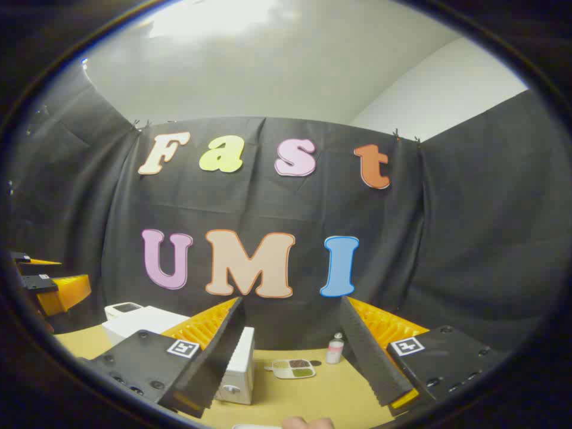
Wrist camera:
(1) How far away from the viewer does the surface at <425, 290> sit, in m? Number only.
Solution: 0.649
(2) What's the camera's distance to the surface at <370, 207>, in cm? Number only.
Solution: 85.1
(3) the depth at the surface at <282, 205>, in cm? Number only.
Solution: 82.9
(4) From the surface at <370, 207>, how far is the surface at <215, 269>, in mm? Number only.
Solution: 768
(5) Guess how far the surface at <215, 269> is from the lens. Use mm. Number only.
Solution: 728
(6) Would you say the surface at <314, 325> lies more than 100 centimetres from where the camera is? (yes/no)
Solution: No.
